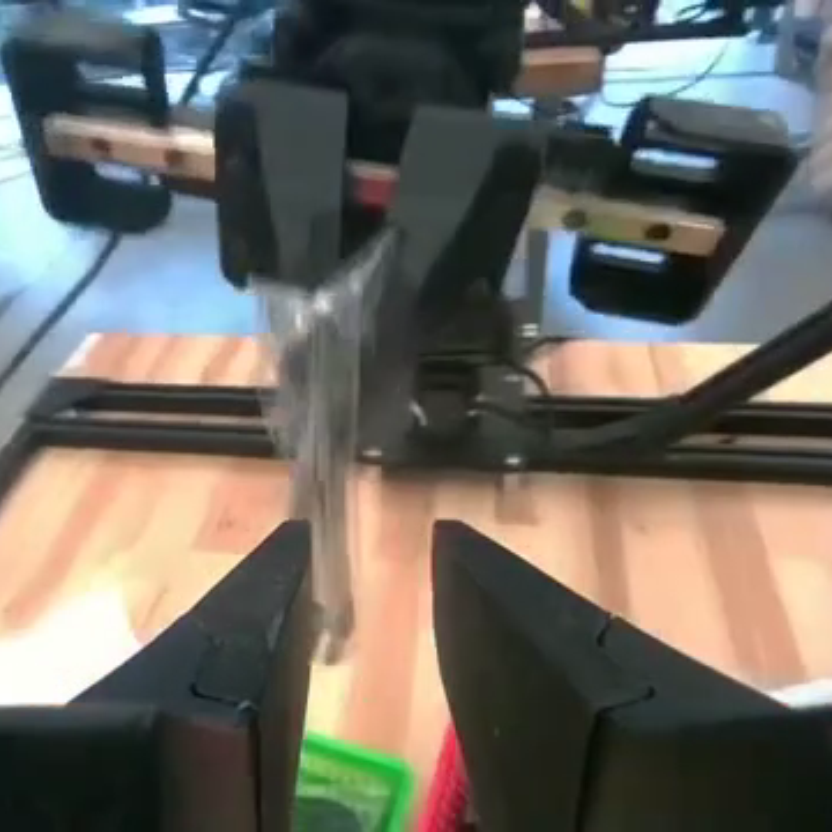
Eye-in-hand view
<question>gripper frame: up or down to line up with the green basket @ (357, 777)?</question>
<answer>Down.</answer>
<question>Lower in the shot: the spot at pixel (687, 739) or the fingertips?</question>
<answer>The spot at pixel (687, 739).</answer>
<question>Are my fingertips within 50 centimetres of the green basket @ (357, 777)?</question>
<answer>Yes.</answer>
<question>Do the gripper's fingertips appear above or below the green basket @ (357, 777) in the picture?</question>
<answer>Above.</answer>
